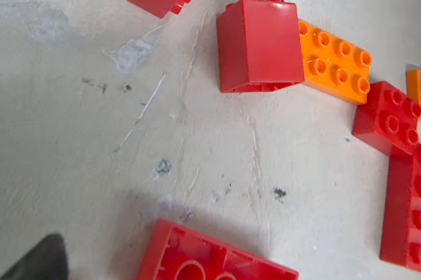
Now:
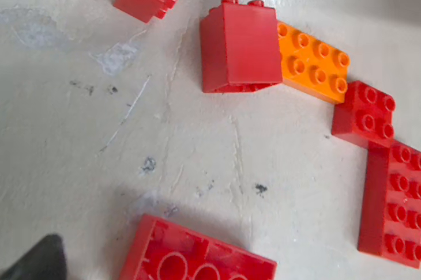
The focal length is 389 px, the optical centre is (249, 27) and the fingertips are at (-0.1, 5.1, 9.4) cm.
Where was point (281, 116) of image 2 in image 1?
[301, 118]
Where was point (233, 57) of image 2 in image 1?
[253, 55]
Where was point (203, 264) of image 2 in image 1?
[221, 273]
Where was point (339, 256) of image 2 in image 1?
[362, 265]
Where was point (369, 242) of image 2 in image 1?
[393, 252]
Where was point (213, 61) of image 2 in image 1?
[231, 60]
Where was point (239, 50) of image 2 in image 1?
[259, 49]
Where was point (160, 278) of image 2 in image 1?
out of view
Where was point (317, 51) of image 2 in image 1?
[338, 50]
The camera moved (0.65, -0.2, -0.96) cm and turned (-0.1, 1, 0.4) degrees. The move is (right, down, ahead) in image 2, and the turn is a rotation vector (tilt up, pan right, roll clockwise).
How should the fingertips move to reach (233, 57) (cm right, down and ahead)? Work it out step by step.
Same point in image 1: (253, 55)
Lens distortion: small
Without the rotation = (253, 55) rotated by (0.1, -1, -0.4) degrees = (246, 54)
Disparity in x = 246 - 233 = 13 px
Pixels from centre = 246 - 249 = -3 px
Depth = (focal length · move right - pixels from centre · move ahead) / disparity = (389 · 0.65 - (-3) · (-0.96)) / 13 = (252.85 - 2.88) / 13 = 249.97 / 13 = 19.2 cm
Right of the camera = (x - centre x) · depth / focal length = (233 - 249) · 19.2 / 389 = -0.8 cm
Down from the camera = (y - centre y) · depth / focal length = (57 - 27) · 19.2 / 389 = 1.5 cm
Offset = (right, down, depth) - fingertips = (-0.8, 1.5, 19.2) - (-0.1, 5.1, 9.4) = (-0.7, -3.6, 9.8) cm
Would closing now pinch that exact spot? no
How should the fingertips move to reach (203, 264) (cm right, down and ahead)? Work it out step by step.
Same point in image 1: (221, 273)
Lens distortion: small
Without the rotation = (221, 273) rotated by (0.1, -1, -0.4) degrees = (216, 273)
Disparity in x = 216 - 203 = 13 px
Pixels from centre = 216 - 249 = -33 px
Depth = (focal length · move right - pixels from centre · move ahead) / disparity = (389 · 0.65 - (-33) · (-0.96)) / 13 = (252.85 - 31.68) / 13 = 221.17 / 13 = 17.0 cm
Right of the camera ≈ -2.0 cm
Down from the camera ≈ 9.7 cm
Offset = (right, down, depth) - fingertips = (-2.0, 9.7, 17.0) - (-0.1, 5.1, 9.4) = (-1.9, 4.6, 7.6) cm
Would closing now pinch that exact spot? no
